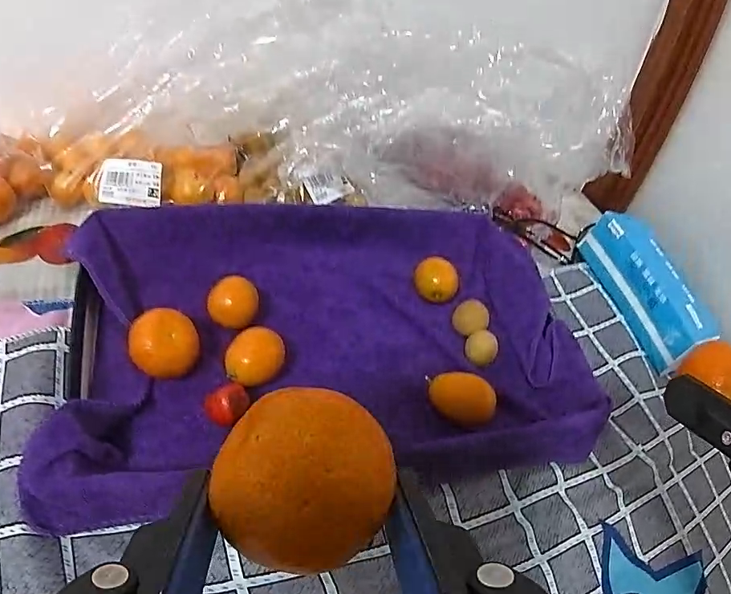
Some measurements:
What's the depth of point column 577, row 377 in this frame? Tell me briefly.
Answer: The depth at point column 577, row 377 is 33 centimeters.
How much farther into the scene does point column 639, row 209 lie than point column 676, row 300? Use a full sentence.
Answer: How much farther point column 639, row 209 is than point column 676, row 300 from the camera: 28 centimeters.
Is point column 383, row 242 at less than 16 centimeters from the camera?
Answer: no
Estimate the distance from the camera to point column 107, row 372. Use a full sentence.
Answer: From the viewpoint of this photo, point column 107, row 372 is 25 centimeters away.
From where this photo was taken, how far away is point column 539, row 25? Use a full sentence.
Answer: Along the camera's viewing axis, point column 539, row 25 is 49 centimeters out.
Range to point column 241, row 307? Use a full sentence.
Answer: The distance from the camera to point column 241, row 307 is 29 centimeters.
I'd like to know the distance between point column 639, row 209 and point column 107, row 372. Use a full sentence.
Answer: A straight line from point column 639, row 209 to point column 107, row 372 would be 73 centimeters long.
